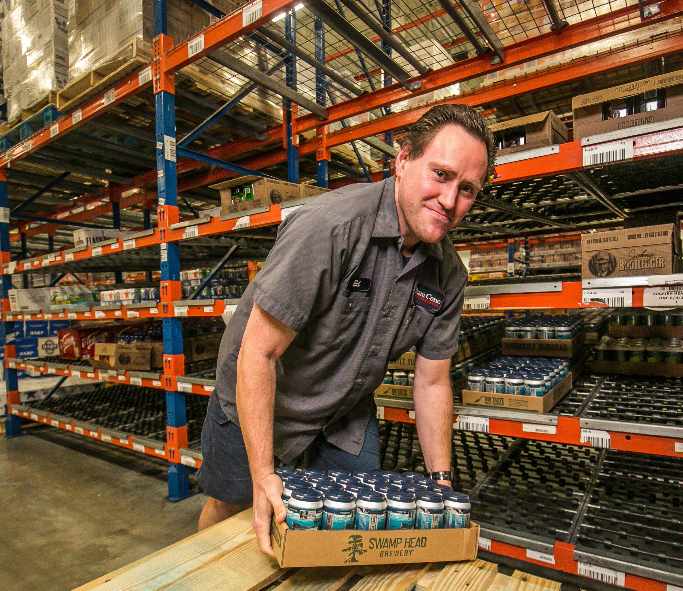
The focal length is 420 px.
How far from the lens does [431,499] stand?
3.51 feet

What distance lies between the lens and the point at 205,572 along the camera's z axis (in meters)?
1.06

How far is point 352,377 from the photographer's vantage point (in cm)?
141

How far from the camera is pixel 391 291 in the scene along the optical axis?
1413 millimetres

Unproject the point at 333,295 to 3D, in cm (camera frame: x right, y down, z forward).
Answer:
(-3, 0, 132)

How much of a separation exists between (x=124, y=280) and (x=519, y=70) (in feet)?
34.4

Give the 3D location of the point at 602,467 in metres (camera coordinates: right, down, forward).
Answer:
(1.63, 1.08, 2.64)

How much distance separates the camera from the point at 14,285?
333 inches

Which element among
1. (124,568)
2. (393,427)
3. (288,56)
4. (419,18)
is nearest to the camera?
(124,568)

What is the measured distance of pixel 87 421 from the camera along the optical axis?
419cm

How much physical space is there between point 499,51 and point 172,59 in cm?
207

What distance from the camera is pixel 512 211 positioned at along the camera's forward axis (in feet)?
9.80

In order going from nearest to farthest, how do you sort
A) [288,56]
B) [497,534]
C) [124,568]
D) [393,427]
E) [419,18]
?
[124,568] → [497,534] → [419,18] → [288,56] → [393,427]

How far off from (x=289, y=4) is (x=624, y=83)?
2.56m

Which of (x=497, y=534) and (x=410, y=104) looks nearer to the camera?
(x=497, y=534)

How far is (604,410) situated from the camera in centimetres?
193

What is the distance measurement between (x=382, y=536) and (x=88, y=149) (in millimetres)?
4638

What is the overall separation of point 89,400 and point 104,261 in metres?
1.73

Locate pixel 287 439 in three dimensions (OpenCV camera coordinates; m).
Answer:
(-0.19, 0.51, 1.51)

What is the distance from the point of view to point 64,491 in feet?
11.0

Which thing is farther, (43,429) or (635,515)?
(43,429)

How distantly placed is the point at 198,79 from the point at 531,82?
7.53ft

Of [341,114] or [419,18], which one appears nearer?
[419,18]
